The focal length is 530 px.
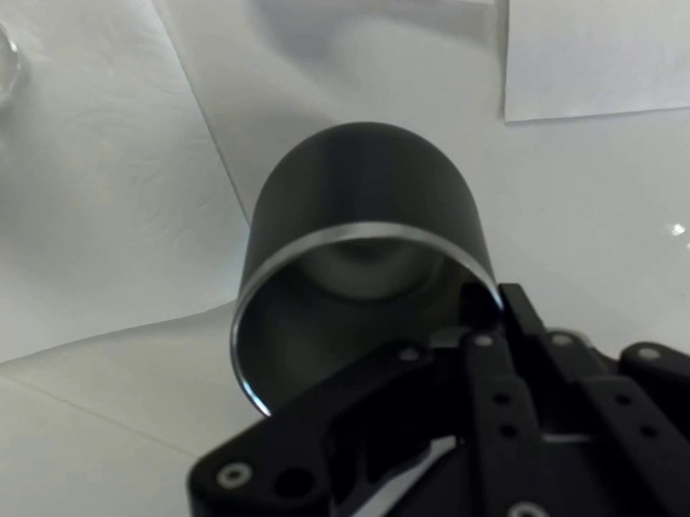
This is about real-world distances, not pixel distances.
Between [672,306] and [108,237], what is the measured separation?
302 millimetres

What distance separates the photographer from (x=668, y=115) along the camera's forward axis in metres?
0.23

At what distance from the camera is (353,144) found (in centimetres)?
17.2

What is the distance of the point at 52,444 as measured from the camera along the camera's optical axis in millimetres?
348

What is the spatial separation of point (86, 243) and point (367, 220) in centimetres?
19.1

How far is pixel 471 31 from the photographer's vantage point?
220 millimetres

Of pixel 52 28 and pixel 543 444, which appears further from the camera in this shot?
pixel 52 28

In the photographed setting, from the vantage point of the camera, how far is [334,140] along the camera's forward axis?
0.578 ft

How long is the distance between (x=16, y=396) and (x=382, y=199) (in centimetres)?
28.8

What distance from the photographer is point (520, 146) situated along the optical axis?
242 mm

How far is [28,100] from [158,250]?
0.278 ft

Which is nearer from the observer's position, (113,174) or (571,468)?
(571,468)

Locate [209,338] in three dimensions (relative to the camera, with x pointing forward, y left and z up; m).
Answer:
(0.303, 0.075, -0.045)

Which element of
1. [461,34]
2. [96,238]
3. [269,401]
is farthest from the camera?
[96,238]

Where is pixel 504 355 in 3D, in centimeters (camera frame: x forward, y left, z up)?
(11.9, -3.7, -2.2)

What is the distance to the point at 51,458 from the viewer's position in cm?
35.4

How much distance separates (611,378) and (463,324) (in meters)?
0.05

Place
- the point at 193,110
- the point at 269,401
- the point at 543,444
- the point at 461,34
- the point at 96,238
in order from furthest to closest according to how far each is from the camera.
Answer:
the point at 96,238 → the point at 193,110 → the point at 461,34 → the point at 269,401 → the point at 543,444

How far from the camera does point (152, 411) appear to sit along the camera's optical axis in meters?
0.33

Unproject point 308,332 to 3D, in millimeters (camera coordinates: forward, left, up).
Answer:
(206, 14, -29)

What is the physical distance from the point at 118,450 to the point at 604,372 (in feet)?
1.07

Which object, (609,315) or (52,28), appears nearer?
(52,28)

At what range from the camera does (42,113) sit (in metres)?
0.25
